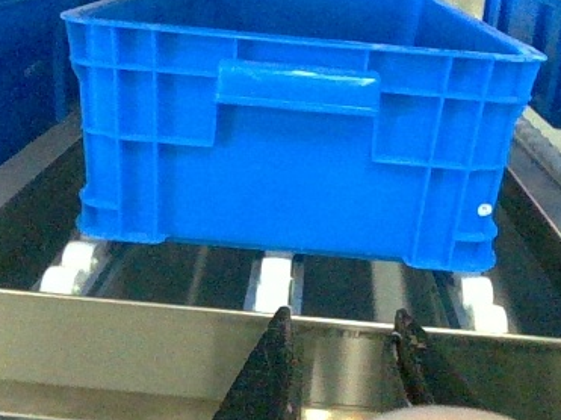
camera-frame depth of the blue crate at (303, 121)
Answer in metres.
approx. 0.392 metres
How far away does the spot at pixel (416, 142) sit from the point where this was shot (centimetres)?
approx. 39.3 centimetres
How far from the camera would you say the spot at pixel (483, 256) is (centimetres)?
approx. 42.7 centimetres
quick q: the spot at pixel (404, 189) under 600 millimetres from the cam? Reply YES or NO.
YES
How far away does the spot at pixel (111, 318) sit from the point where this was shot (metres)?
approx. 0.353 metres
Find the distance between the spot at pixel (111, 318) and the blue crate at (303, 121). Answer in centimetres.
approx. 16.8 centimetres
